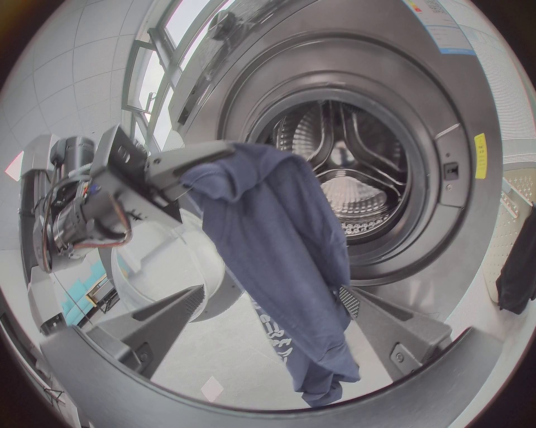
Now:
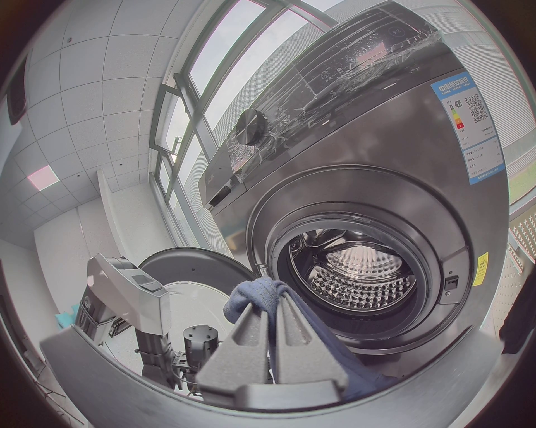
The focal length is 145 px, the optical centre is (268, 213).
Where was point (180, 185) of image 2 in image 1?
[156, 146]
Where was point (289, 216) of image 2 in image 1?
[259, 105]
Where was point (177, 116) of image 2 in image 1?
[151, 71]
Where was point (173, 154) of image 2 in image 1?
[147, 112]
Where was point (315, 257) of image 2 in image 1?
hidden
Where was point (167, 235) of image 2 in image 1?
hidden
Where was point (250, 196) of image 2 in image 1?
[219, 93]
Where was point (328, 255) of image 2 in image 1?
hidden
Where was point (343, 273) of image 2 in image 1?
hidden
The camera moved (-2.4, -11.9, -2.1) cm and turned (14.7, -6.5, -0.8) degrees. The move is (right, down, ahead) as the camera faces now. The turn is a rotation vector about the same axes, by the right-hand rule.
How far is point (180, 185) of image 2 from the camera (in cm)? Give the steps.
Match in image 1: (156, 146)
Lens distortion: too large to triangulate
Depth by eye: about 246.2 cm
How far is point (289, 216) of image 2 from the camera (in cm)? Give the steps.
Match in image 1: (259, 105)
Lens distortion: too large to triangulate
Depth by eye: about 24.8 cm
